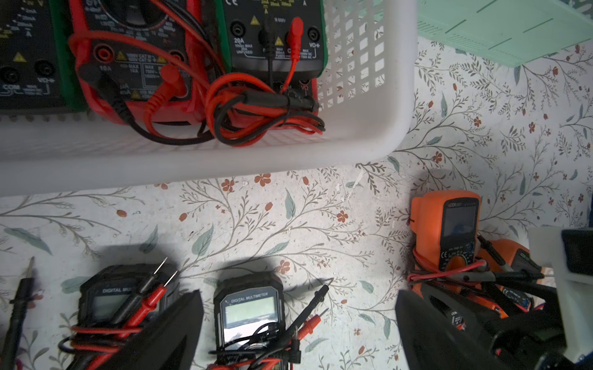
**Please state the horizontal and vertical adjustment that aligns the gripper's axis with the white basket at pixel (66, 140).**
0.19 m to the left and 0.04 m up to line up with the white basket.

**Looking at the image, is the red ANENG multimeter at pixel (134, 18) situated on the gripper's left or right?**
Looks like left.

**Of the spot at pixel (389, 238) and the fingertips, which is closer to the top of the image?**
The spot at pixel (389, 238) is nearer the top of the image than the fingertips.

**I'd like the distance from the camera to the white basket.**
I'd estimate 0.17 m.

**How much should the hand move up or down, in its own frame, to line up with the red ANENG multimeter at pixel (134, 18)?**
The up/down move of the end effector in its own frame that lines it up with the red ANENG multimeter at pixel (134, 18) is 0.12 m up.

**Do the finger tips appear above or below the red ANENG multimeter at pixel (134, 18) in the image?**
The finger tips appear below the red ANENG multimeter at pixel (134, 18) in the image.

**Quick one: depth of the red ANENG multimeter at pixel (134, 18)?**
The depth is 0.13 m.

